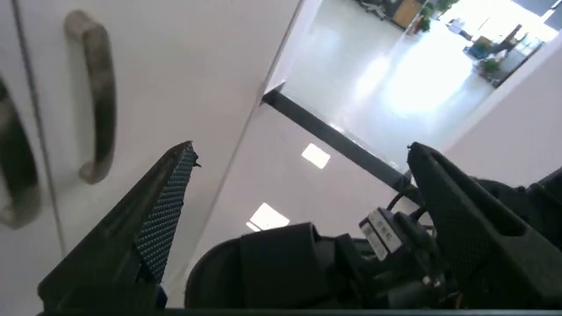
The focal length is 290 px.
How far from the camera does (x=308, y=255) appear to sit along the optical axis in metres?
0.278

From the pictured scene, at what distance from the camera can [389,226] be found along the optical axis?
21.8 centimetres

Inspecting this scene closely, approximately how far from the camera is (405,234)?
219mm

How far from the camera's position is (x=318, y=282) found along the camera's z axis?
0.861 feet

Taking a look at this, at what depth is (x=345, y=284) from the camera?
283 mm
